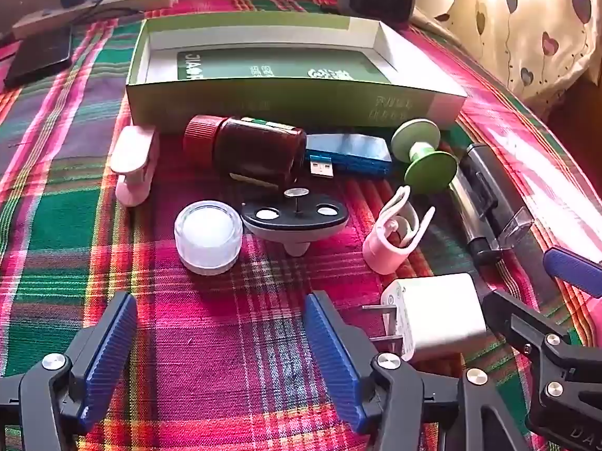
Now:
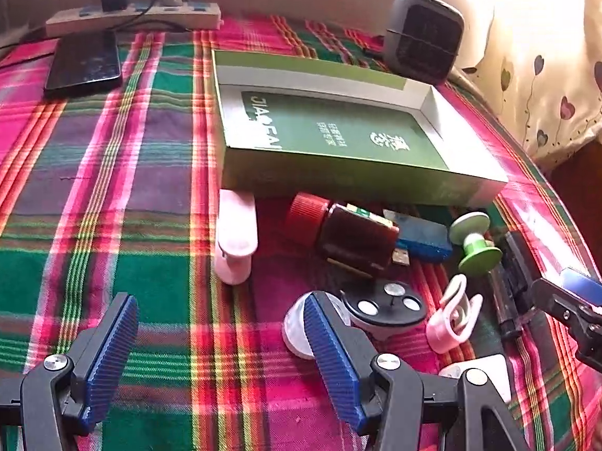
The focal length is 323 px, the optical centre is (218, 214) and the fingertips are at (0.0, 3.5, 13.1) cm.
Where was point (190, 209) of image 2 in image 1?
[108, 151]
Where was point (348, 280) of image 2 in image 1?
[258, 196]
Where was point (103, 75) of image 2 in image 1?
[54, 60]
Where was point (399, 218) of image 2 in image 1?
[324, 135]
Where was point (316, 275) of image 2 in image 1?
[225, 194]
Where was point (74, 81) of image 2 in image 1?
[28, 69]
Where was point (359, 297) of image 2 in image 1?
[260, 206]
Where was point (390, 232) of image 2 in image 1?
[288, 137]
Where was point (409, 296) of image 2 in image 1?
[327, 204]
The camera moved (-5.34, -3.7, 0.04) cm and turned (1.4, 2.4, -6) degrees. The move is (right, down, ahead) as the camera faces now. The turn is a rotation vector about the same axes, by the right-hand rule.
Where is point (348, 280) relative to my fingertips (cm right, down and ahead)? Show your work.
Match in image 1: (258, 196)
Lens distortion: too large to triangulate
Estimated depth ≈ 15.1 cm
Right of the camera ≈ 6.5 cm
Down from the camera ≈ 3.3 cm
From the fingertips = (right, down, depth) - fingertips = (6.5, 3.3, 15.1) - (0.0, 3.5, 13.1) = (6.5, -0.2, 2.0) cm
Is that point where the fingertips would close? no
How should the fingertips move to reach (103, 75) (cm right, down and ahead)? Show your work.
Match in image 1: (54, 60)
Lens distortion: too large to triangulate
Estimated depth ≈ 26.3 cm
Right of the camera ≈ -10.6 cm
Down from the camera ≈ -12.8 cm
From the fingertips = (right, down, depth) - fingertips = (-10.6, -12.8, 26.3) - (0.0, 3.5, 13.1) = (-10.6, -16.3, 13.2) cm
Is that point where the fingertips would close? no
